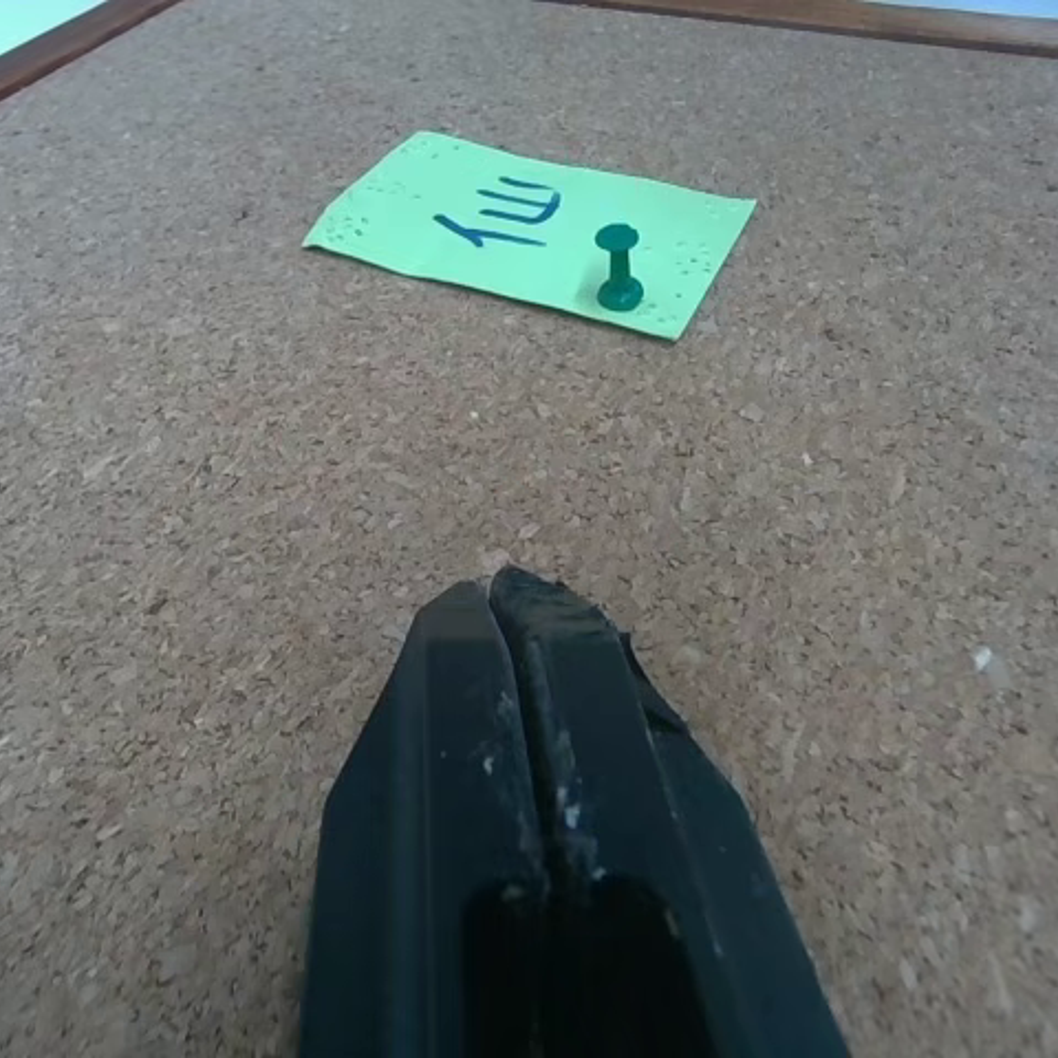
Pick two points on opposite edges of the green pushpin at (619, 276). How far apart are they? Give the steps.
Real size ~ 1.5 cm
Edge pixels: (617, 223), (621, 311)
Size in the image = sqrt((621 - 617)**2 + (311 - 223)**2) = 88 px
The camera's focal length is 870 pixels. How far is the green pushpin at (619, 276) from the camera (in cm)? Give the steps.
Depth = focal length * real size / size in the image = 870 * 1.5 / 88 = 14.8 cm
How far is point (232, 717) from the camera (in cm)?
10.1
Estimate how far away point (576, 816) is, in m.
0.061
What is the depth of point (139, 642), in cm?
10.9
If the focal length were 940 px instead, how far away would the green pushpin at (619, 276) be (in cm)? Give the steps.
Depth = focal length * real size / size in the image = 940 * 1.5 / 88 = 16.0 cm
